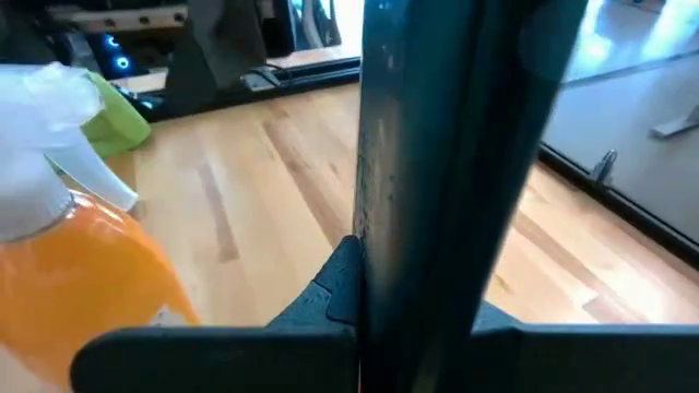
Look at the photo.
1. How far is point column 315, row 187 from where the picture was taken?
46cm
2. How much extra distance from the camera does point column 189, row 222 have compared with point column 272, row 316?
8cm
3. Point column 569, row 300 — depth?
35cm
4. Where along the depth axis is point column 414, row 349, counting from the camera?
6cm
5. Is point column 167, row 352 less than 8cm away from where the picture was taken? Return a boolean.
true
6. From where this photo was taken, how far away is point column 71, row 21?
20cm
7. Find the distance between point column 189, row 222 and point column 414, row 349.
40cm
